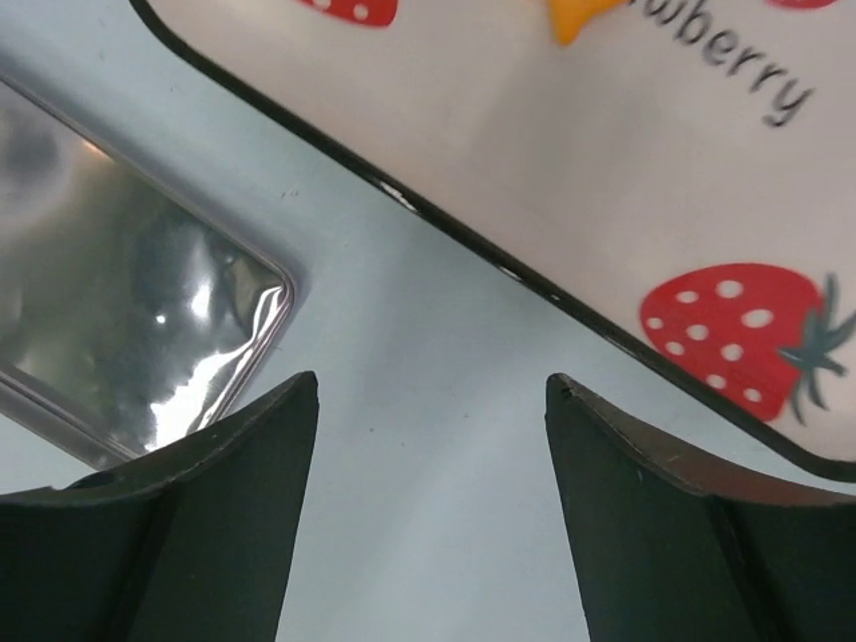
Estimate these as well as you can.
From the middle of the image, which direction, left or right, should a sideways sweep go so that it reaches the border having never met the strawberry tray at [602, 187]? left
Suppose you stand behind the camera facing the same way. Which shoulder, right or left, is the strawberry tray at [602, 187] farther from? left
